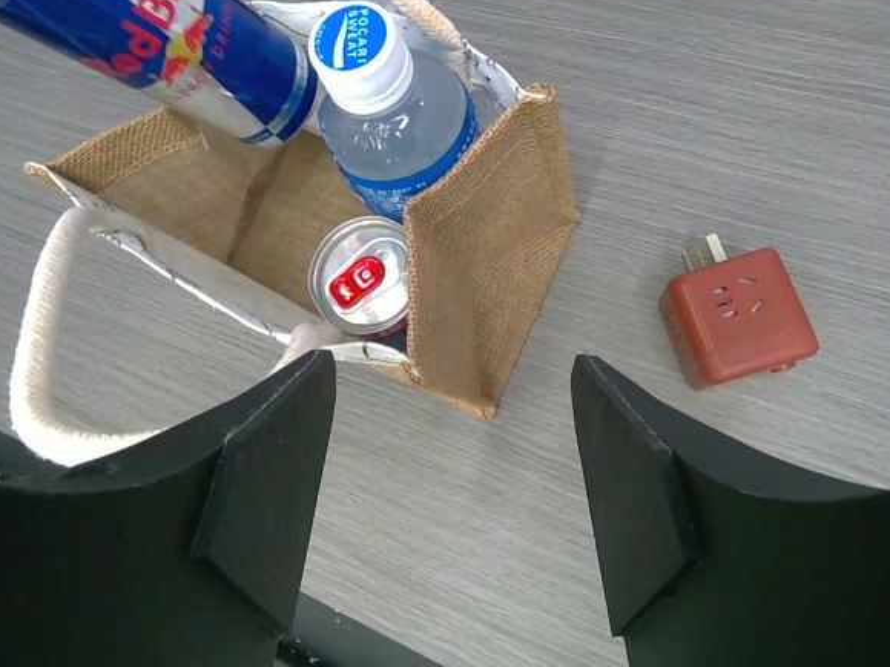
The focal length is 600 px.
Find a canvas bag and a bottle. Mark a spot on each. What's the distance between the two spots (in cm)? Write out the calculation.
Canvas bag: at (230, 218), depth: about 36.8 cm
Bottle: at (396, 114), depth: about 20.7 cm
Offset in the image plane: about 12.0 cm
Depth offset = 36.8 - 20.7 = 16.1 cm
Total distance = sqrt(offset in the image plane^2 + depth offset^2) = sqrt(12.0^2 + 16.1^2) = 20.1 cm
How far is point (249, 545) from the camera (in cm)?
9.1
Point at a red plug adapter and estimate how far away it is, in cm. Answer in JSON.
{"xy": [734, 318], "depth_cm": 28.9}
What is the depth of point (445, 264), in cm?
26.4
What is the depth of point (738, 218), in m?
0.36
